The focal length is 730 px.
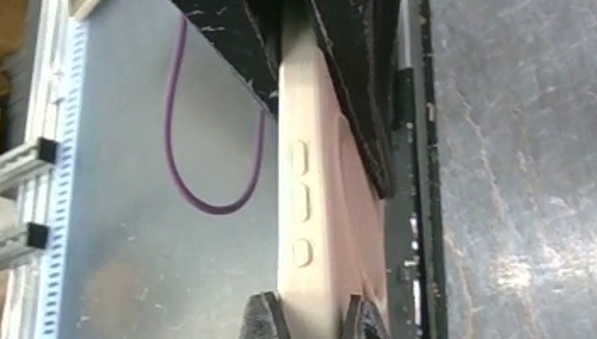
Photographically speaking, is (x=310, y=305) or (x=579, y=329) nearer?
(x=310, y=305)

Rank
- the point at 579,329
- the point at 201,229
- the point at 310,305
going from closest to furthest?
the point at 310,305 → the point at 579,329 → the point at 201,229

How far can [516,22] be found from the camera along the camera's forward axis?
525 millimetres

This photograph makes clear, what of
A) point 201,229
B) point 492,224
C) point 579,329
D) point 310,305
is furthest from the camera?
point 201,229

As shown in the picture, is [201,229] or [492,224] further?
[201,229]

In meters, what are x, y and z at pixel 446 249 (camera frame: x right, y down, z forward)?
(0.105, 0.057, 0.509)

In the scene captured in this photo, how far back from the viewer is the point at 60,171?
2.949 ft

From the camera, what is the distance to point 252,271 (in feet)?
2.063

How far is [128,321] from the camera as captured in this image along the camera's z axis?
727 millimetres

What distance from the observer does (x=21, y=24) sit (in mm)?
3052

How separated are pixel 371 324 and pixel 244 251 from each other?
0.524 meters

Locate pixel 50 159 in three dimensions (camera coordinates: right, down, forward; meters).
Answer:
(-0.300, -0.010, 0.910)

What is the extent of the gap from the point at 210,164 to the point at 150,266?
0.119 m

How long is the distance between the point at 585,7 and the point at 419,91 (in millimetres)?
134

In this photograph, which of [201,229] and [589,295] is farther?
[201,229]

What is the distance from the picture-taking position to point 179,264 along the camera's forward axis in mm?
697

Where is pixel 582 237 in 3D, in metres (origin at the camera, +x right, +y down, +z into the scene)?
(0.177, 0.043, 0.446)

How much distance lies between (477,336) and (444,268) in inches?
2.22

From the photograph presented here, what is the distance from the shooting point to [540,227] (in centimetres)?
46.7

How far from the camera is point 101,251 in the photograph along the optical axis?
792 millimetres

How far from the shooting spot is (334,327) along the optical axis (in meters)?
0.129

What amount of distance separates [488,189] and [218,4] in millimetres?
352

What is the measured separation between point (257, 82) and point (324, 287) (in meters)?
0.084
